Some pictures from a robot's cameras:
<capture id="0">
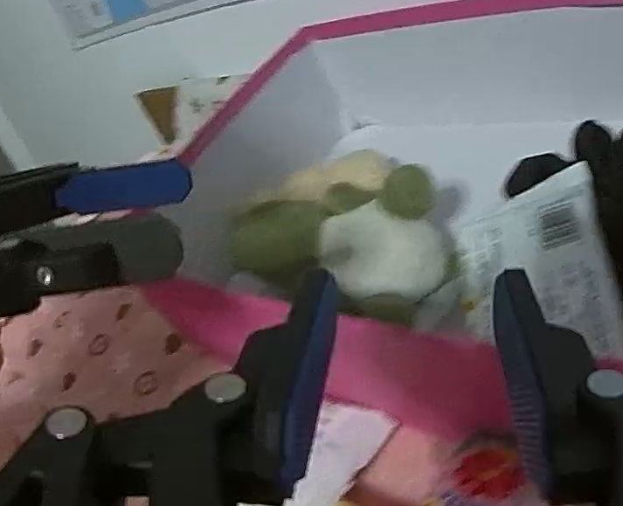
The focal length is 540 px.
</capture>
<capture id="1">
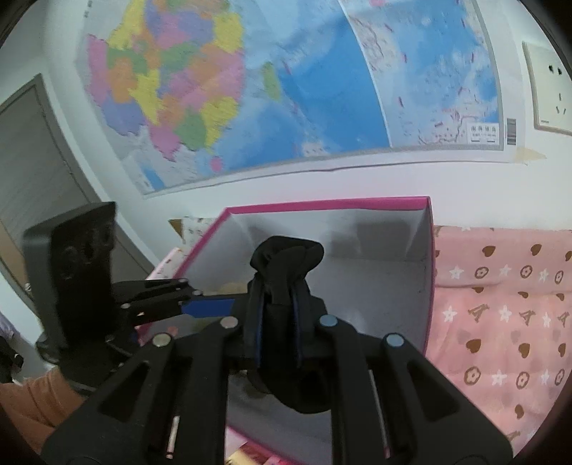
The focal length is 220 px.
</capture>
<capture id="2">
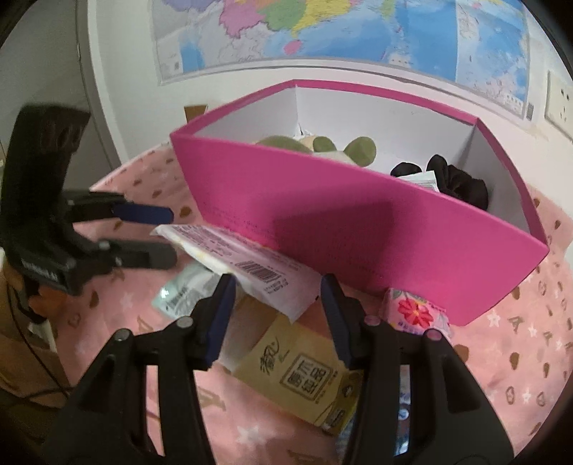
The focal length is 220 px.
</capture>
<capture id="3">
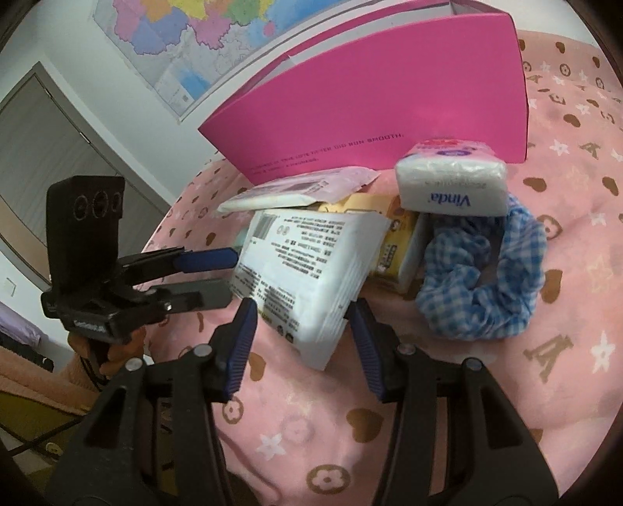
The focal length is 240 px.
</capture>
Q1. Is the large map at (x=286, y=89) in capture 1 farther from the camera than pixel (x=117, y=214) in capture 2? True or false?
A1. true

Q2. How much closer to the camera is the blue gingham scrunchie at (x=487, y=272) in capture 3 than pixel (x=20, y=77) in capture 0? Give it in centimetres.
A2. 95.3 cm

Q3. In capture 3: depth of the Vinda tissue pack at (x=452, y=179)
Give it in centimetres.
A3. ~8.3 cm

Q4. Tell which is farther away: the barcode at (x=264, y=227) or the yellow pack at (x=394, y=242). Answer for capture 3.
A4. the barcode

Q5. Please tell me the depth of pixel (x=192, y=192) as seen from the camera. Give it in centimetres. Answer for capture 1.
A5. ~47.1 cm

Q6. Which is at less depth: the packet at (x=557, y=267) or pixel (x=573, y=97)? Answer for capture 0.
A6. the packet at (x=557, y=267)

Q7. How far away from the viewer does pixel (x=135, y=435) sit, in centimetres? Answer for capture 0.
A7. ~7.8 cm

